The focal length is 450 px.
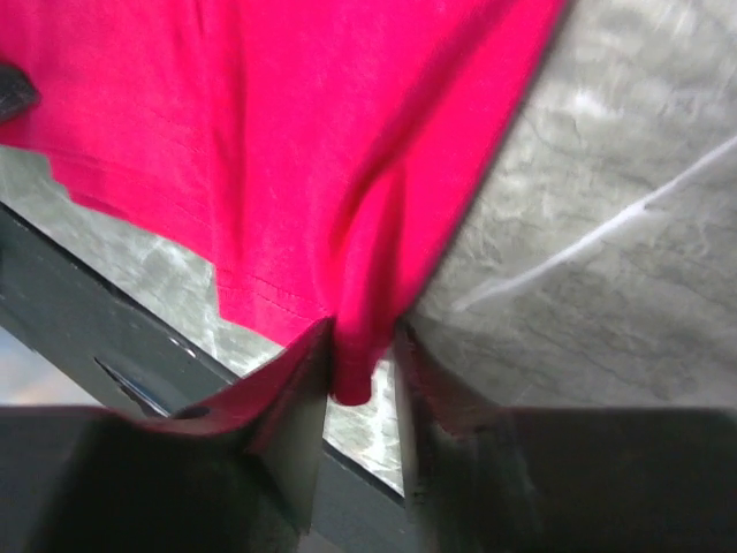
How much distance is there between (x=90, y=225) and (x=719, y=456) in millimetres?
251

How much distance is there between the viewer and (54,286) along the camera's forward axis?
0.265 meters

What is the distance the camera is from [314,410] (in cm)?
10.7

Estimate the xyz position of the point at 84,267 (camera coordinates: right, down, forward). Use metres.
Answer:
(-0.158, -0.003, 0.243)

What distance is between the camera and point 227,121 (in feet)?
0.441

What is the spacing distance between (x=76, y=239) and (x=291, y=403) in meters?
0.209

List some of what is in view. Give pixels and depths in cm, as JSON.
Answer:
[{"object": "cloth", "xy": [232, 128], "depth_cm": 13.6}]

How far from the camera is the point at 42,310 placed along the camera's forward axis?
0.287 metres

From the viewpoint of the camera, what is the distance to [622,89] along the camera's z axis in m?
0.091

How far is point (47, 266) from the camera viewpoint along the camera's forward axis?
26.0 centimetres

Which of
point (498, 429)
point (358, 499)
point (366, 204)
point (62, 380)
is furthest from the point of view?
point (62, 380)

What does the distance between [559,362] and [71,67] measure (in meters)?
0.192

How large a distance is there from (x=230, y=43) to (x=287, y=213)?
0.050 m

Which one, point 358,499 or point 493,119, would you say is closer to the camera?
point 493,119

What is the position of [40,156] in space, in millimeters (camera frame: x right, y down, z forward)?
(-158, -56, 210)

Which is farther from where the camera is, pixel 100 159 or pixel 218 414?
pixel 100 159

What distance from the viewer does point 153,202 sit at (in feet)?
0.562

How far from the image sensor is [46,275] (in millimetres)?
265
